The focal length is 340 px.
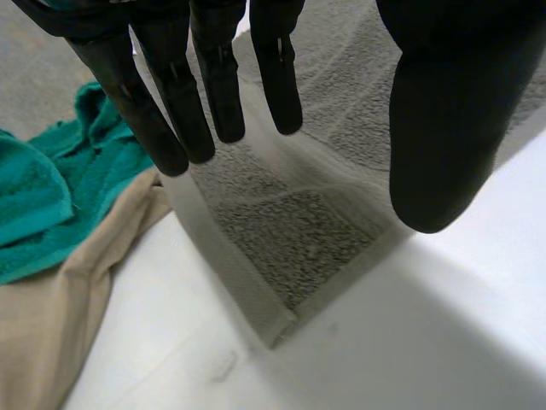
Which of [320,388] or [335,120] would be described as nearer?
[320,388]

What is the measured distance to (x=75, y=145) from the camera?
27.0 centimetres

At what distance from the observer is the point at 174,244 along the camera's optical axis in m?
0.228

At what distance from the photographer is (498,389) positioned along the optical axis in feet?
0.374

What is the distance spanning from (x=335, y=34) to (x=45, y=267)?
285 mm

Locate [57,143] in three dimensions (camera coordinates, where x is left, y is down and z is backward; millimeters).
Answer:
(215, -64, -330)

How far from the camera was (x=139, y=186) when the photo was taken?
236 mm

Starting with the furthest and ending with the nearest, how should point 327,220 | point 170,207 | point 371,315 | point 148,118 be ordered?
point 170,207
point 327,220
point 371,315
point 148,118

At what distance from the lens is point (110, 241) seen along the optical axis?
0.224m

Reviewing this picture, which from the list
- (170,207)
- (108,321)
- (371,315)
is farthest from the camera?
(170,207)

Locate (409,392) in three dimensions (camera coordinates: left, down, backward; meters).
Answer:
(-0.050, 0.068, -0.122)

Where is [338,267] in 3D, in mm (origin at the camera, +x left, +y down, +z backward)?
(-31, 28, -159)

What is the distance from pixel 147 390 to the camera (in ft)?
0.551

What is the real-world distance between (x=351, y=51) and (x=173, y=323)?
23.1 centimetres

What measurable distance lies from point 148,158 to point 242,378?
0.185 m

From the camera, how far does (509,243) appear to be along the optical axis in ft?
0.459

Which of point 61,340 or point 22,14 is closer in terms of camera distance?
point 61,340

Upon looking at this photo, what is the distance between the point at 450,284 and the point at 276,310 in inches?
2.99

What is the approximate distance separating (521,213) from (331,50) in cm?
19.1

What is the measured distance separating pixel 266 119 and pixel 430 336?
0.175 meters

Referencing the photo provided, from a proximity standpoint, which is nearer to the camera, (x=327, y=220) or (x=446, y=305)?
(x=446, y=305)

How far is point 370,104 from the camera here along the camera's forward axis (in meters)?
0.217

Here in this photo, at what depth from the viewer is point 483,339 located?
12.4cm
